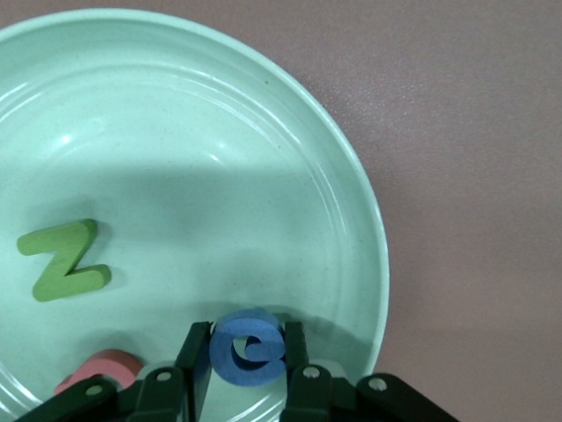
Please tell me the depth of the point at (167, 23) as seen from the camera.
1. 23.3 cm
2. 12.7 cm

2. 12.7 cm

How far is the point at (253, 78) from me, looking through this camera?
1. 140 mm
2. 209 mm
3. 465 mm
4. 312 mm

1. 140 mm

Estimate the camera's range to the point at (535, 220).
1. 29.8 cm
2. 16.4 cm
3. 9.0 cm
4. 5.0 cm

2. 16.4 cm

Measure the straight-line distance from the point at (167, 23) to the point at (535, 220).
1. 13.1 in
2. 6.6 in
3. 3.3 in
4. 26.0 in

2. 6.6 in

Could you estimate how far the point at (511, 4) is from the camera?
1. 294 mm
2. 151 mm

2. 151 mm

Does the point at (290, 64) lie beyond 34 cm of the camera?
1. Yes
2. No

2. No

